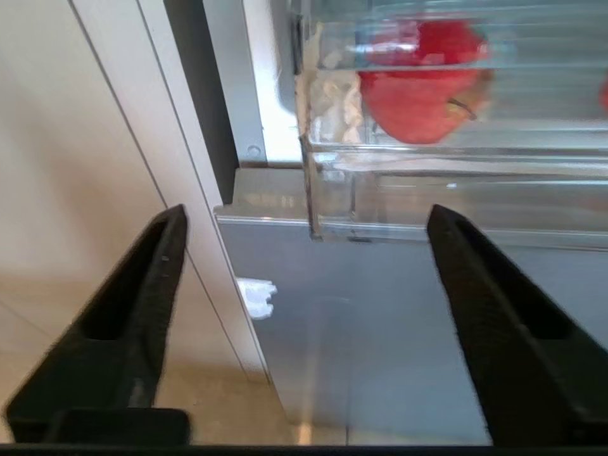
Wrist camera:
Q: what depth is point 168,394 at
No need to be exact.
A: 38 inches
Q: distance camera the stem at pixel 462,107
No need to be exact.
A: 13 inches
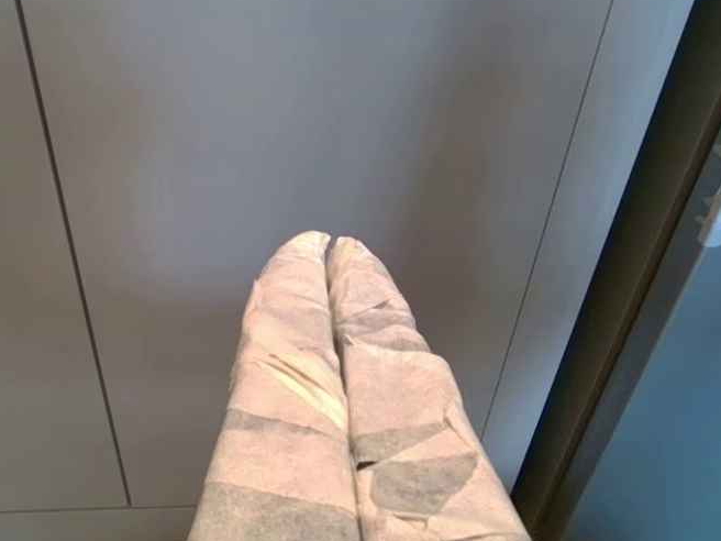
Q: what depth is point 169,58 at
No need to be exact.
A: 22 inches
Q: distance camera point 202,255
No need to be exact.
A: 27 inches
